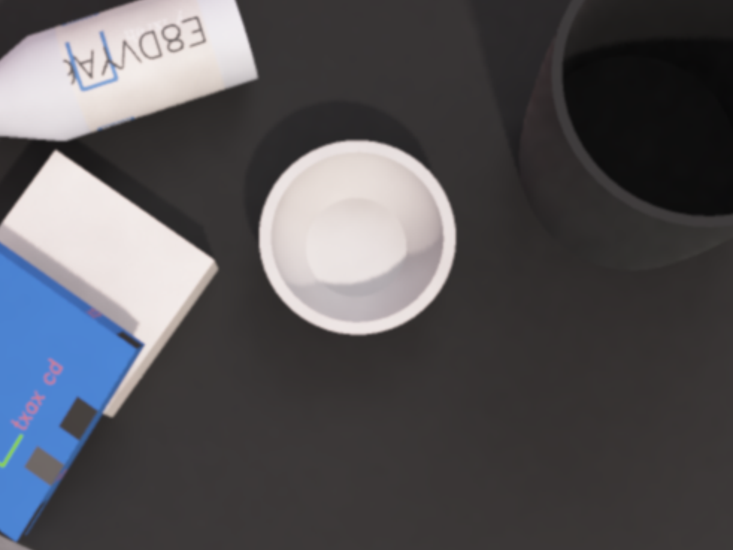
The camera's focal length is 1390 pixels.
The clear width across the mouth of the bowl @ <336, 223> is 74mm.
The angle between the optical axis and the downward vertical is 9°.
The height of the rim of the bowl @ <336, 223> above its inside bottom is 25mm.
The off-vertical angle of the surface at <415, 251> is 40°.
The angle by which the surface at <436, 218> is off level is 66°.
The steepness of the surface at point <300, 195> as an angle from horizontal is 59°.
